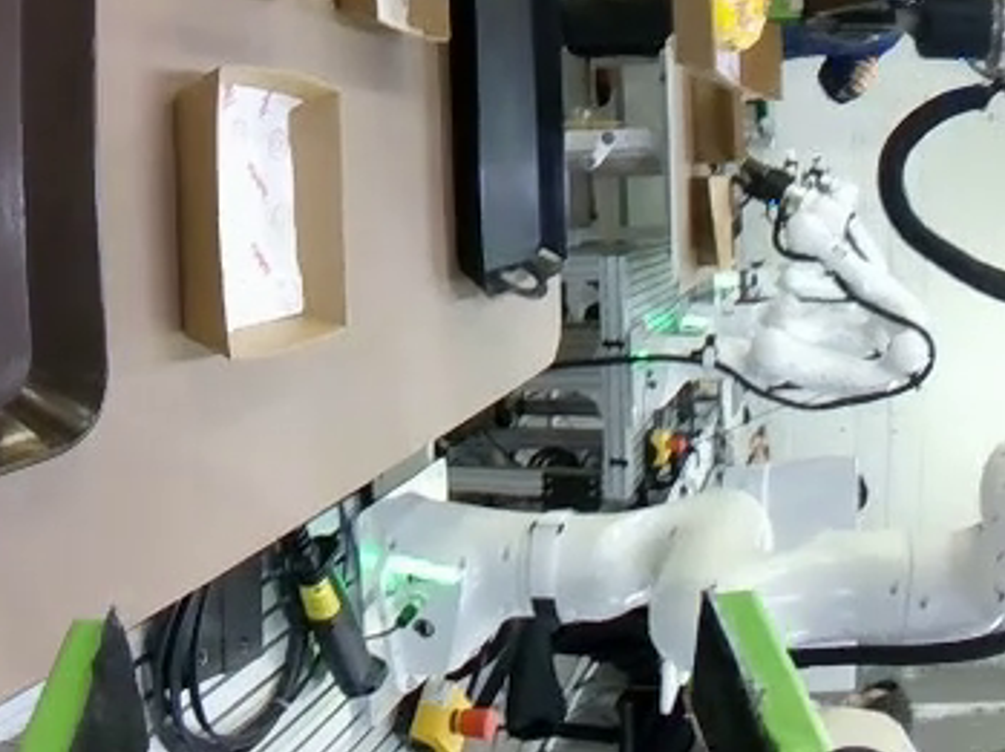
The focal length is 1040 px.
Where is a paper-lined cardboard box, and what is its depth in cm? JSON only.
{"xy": [217, 162], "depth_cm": 48.1}
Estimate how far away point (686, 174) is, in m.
2.443
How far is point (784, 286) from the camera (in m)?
2.614
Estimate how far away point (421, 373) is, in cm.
79.6
